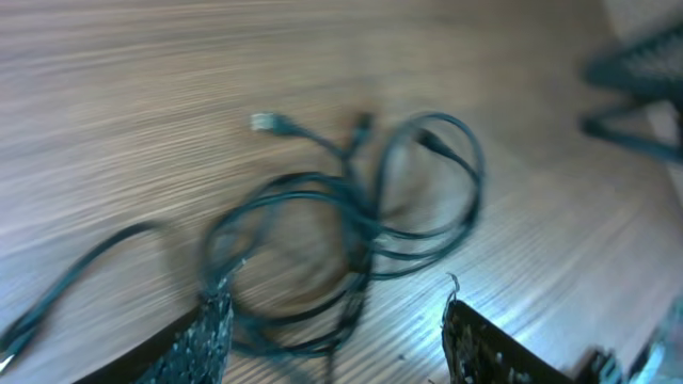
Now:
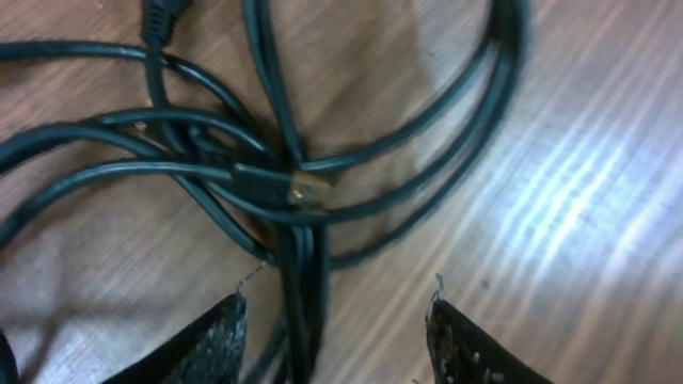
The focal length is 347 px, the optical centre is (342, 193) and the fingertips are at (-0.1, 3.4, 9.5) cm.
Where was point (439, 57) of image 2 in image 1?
[443, 210]
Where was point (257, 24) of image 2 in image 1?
[384, 161]
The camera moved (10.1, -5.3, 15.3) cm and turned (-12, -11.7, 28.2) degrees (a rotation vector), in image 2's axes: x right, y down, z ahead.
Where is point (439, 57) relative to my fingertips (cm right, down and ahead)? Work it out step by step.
In image 1: (443, 210)
Lens distortion: small
Without the rotation = (443, 210) rotated by (12, 11.7, -28.2) degrees = (504, 63)
Parallax in x = 504 - 439 = 65 px
Pixels from centre = 504 - 342 = 162 px
Depth = (focal length × move right - pixels from centre × move ahead) / parallax = (347 × 10.1 - 162 × 15.3) / 65 = (3504.7 - 2478.6) / 65 = 1026.1 / 65 = 15.8 cm
Right of the camera = (x - centre x) × depth / focal length = (439 - 342) × 15.8 / 347 = 4.4 cm
Down from the camera = (y - centre y) × depth / focal length = (57 - 193) × 15.8 / 347 = -6.2 cm
From the fingertips = (right, down, depth) - fingertips = (4.4, -6.2, 15.8) - (-0.1, 3.4, 9.5) = (4.5, -9.6, 6.3) cm
Would the fingertips close on that exact spot? no
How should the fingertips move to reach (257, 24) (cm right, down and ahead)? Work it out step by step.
In image 1: (384, 161)
Lens distortion: small
Without the rotation = (384, 161) rotated by (12, 11.7, -28.2) degrees = (419, 49)
Parallax in x = 419 - 257 = 162 px
Pixels from centre = 419 - 342 = 77 px
Depth = (focal length × move right - pixels from centre × move ahead) / parallax = (347 × 10.1 - 77 × 15.3) / 162 = (3504.7 - 1178.1) / 162 = 2326.6 / 162 = 14.4 cm
Right of the camera = (x - centre x) × depth / focal length = (257 - 342) × 14.4 / 347 = -3.5 cm
Down from the camera = (y - centre y) × depth / focal length = (24 - 193) × 14.4 / 347 = -7.0 cm
From the fingertips = (right, down, depth) - fingertips = (-3.5, -7.0, 14.4) - (-0.1, 3.4, 9.5) = (-3.4, -10.4, 4.9) cm
Would the fingertips close on that exact spot? no
